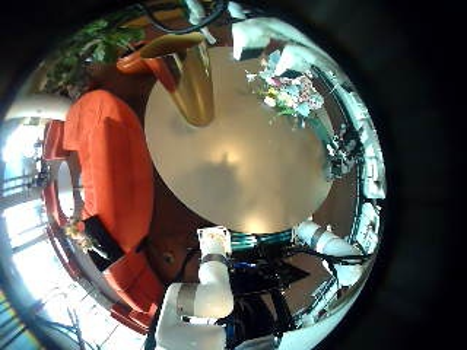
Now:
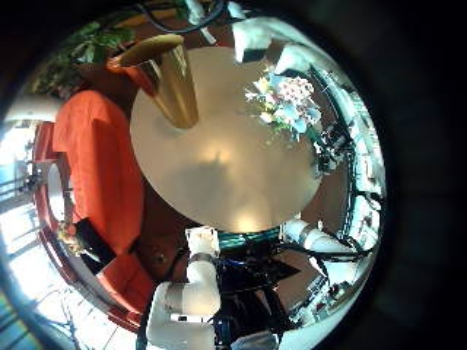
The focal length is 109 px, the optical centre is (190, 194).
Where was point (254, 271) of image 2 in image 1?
[265, 274]
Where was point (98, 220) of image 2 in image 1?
[108, 218]
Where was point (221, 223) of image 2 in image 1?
[233, 224]
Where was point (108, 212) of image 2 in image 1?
[119, 210]
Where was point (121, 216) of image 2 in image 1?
[131, 214]
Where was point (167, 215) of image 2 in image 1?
[176, 214]
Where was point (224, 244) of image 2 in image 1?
[235, 245]
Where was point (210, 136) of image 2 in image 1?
[225, 135]
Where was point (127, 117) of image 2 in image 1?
[139, 117]
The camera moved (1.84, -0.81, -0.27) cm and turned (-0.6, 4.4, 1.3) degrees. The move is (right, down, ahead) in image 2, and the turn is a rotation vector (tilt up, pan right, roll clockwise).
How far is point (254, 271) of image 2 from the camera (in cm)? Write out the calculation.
Same point in image 1: (265, 274)
Lens distortion: too large to triangulate
Depth by eye ≈ 37.8 cm
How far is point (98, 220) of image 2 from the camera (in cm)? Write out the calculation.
Same point in image 1: (108, 218)
Lens distortion: too large to triangulate
Depth by eye ≈ 61.1 cm
